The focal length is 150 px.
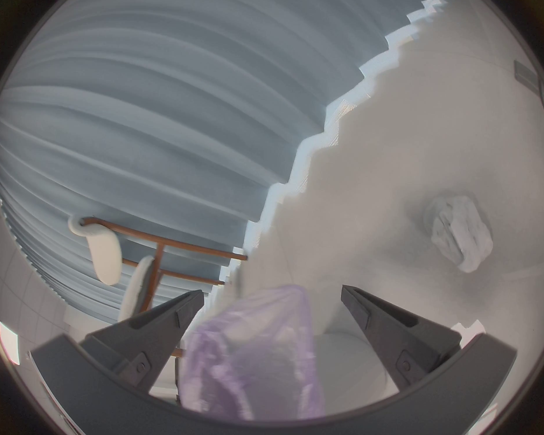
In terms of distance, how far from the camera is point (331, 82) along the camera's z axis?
0.363 meters

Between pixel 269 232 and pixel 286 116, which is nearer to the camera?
pixel 286 116

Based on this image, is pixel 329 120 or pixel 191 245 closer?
pixel 329 120

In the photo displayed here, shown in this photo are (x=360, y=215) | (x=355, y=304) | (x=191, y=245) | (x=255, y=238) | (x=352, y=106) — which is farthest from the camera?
(x=255, y=238)

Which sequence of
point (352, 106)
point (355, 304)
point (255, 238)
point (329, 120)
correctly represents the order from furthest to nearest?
point (255, 238) > point (329, 120) > point (352, 106) > point (355, 304)

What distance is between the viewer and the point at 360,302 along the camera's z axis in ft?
0.228

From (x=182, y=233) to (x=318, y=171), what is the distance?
614 mm

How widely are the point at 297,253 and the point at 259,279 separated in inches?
8.86

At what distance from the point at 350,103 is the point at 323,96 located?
0.096 metres

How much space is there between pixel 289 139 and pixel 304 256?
40.9 cm

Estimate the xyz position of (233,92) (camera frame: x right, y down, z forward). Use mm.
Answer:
(-116, -377, 370)

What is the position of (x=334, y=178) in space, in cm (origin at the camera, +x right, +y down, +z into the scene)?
(17.1, -10.7, 39.4)

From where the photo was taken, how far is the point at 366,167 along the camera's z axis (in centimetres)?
30.8

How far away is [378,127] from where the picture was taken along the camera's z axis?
0.970ft

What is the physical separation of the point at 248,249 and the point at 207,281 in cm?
39.3

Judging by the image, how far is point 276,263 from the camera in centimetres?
50.4

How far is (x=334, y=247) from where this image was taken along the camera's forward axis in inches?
12.83

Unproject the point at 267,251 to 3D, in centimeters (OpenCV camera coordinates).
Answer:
(-1.7, 13.1, 58.0)

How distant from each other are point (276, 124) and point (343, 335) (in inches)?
23.83

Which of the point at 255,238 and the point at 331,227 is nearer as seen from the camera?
the point at 331,227

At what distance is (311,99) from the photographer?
0.410 meters

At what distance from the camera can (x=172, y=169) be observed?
1.482 ft

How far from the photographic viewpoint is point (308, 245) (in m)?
0.401
